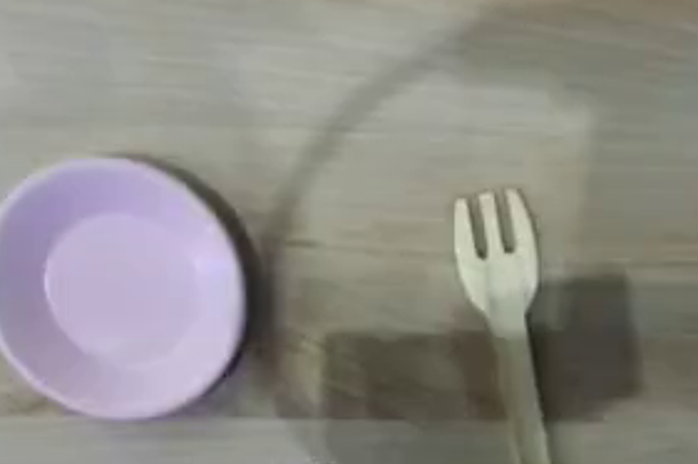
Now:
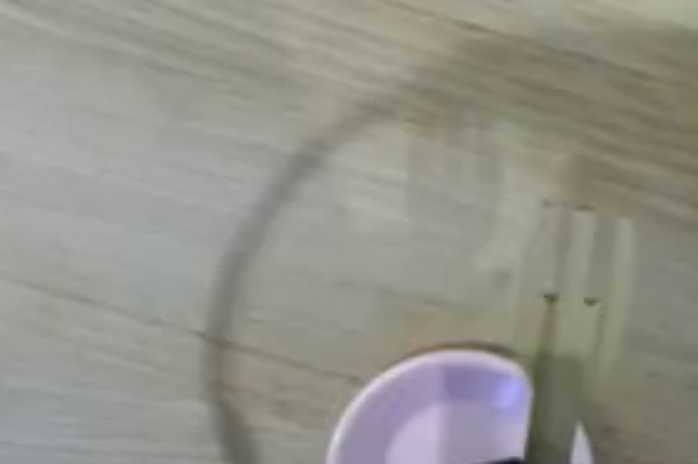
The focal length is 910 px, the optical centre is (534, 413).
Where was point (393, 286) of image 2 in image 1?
[4, 117]
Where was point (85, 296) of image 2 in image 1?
out of view
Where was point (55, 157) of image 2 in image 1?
out of view
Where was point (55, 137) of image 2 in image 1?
out of view
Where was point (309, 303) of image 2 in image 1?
out of view
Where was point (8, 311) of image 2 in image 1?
out of view
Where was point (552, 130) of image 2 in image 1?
out of view
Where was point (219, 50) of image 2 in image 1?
out of view
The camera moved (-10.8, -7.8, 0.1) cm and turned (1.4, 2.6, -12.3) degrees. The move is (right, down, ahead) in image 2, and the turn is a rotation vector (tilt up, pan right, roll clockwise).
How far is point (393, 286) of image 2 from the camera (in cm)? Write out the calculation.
Same point in image 1: (4, 117)
Lens distortion: small
Corrected for the turn = (4, 117) rotated by (-1.4, -2.6, 12.3) degrees = (28, 22)
Parallax in x = 28 − 393 = -365 px
Pixels from centre = 28 − 534 = -506 px
Depth = (focal length × move right − pixels from centre × move ahead) ÷ parallax = (910 × (-10.8) − (-506) × 0.1) ÷ (-365) = (-9828 − (-50.6)) ÷ (-365) = -9777.4 ÷ (-365) = 26.8 cm
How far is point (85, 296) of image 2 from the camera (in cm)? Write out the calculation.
Same point in image 1: out of view, so can't triangulate
Depth by eye ≈ 26.3 cm
